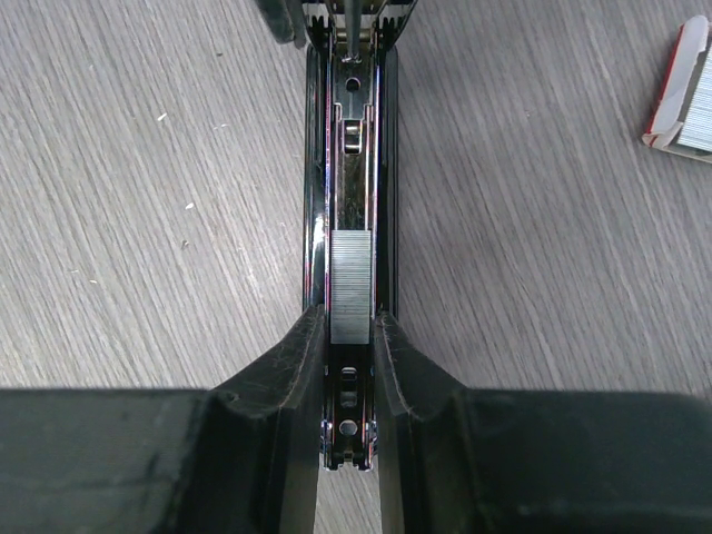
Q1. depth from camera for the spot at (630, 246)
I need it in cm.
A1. 15.6cm

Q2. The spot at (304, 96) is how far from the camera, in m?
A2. 0.159m

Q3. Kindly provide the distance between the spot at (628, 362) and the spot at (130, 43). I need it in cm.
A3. 22.0cm

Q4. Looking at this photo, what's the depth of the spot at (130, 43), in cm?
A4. 16.1cm

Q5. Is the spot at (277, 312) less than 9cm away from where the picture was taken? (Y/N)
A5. N

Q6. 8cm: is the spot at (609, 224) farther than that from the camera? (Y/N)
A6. Y

